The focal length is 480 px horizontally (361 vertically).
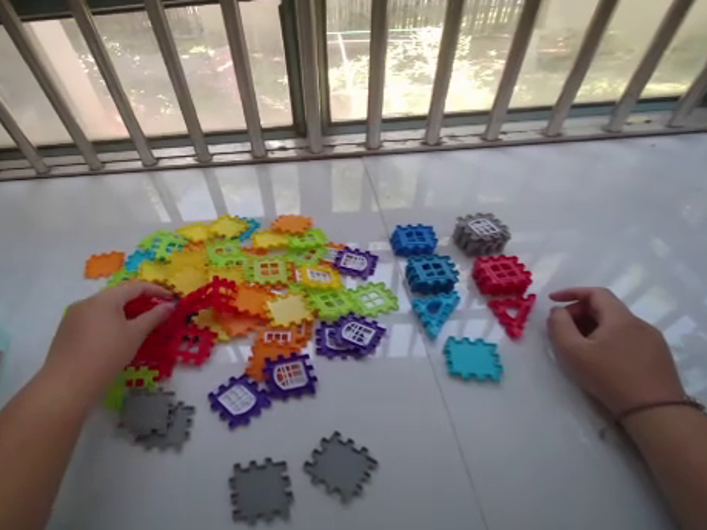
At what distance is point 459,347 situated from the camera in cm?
56.7

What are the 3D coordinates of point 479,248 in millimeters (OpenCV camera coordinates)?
(153, -32, 650)

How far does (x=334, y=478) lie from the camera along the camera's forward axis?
0.480 meters

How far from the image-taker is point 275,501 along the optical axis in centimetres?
46.7

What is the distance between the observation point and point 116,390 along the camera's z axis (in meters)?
0.508

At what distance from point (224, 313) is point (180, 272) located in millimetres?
93

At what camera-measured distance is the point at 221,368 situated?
0.541 metres

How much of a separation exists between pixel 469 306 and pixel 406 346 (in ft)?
0.379

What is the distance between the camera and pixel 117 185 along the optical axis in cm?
81.0

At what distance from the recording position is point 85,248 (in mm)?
849

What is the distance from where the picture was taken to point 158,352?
0.541 meters

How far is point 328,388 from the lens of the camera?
53.3 centimetres

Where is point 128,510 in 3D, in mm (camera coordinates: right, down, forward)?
(-200, 276, 456)

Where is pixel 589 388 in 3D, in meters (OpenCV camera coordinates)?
(0.206, 0.138, 0.524)
